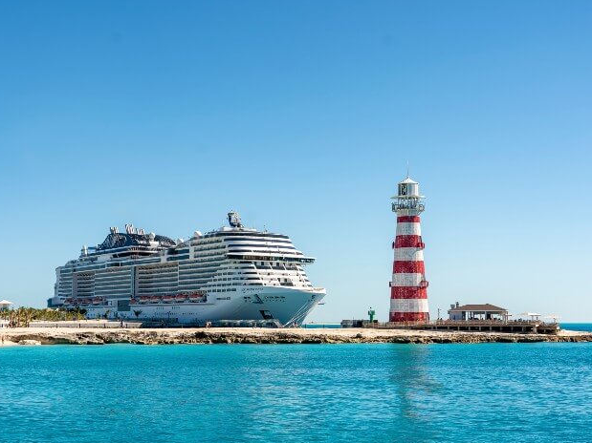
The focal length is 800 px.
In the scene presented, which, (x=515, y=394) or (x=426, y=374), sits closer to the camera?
(x=515, y=394)

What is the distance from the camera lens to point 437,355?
2887 inches

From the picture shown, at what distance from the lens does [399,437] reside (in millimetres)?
29378

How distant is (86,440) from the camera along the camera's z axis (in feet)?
94.1

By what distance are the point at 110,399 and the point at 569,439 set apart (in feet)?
72.0

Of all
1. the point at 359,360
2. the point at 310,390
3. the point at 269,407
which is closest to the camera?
the point at 269,407

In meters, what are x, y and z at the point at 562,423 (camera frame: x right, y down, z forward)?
(11.03, 8.37, 32.93)

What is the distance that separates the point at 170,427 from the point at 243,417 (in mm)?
3681

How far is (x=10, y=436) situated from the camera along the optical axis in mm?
29259

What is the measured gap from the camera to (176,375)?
2040 inches

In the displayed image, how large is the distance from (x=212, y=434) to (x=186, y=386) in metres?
16.0

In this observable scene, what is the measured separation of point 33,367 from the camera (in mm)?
58825

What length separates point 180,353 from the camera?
72.5 m

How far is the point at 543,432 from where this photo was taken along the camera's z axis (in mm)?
30543

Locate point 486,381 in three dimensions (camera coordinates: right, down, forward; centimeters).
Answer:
(1181, 995, 4945)

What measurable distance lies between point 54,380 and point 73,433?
20025 mm

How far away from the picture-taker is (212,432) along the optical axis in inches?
1195

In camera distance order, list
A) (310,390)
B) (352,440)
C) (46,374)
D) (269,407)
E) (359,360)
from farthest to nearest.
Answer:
(359,360) > (46,374) > (310,390) > (269,407) > (352,440)

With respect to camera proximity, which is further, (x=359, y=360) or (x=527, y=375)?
(x=359, y=360)

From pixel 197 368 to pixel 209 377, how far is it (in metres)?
7.34

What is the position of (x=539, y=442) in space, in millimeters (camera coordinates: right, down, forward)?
(8771, 7969, 28637)

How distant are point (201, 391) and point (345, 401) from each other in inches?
327

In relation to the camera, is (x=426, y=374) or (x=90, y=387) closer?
(x=90, y=387)
